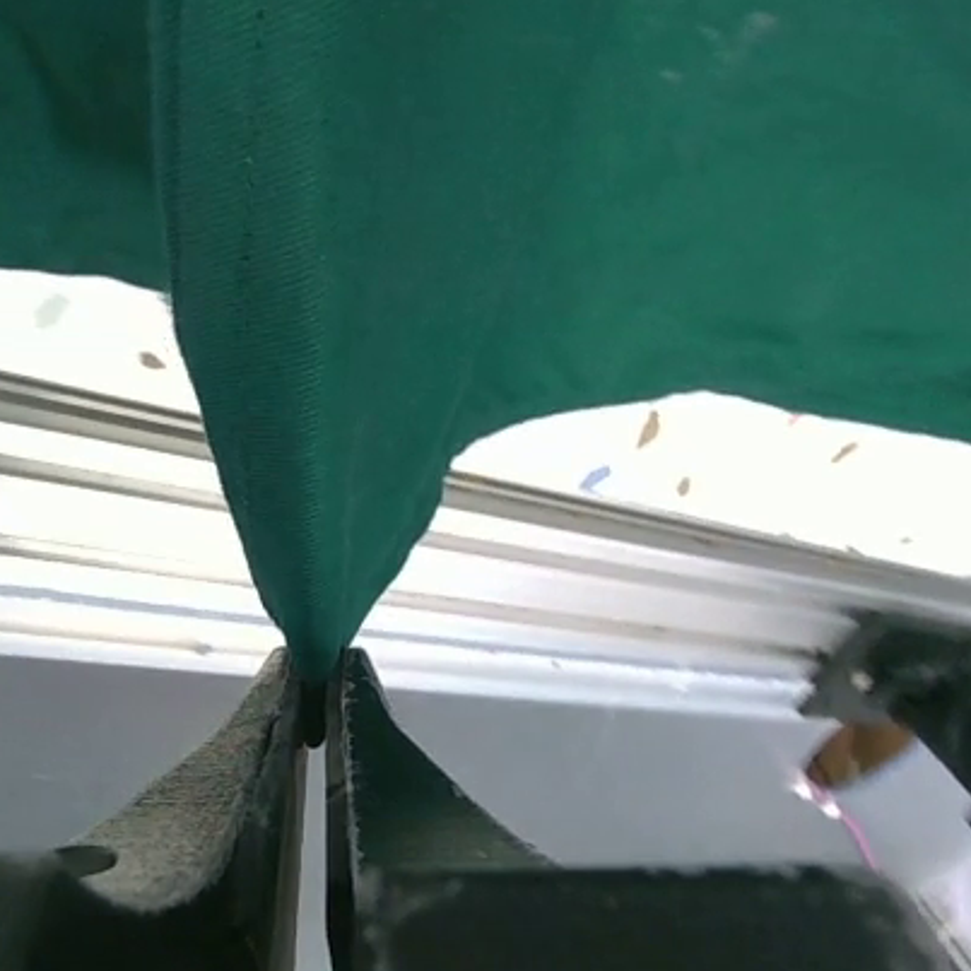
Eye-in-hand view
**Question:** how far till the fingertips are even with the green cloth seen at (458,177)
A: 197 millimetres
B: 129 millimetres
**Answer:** B

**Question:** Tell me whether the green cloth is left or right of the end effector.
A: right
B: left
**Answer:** A

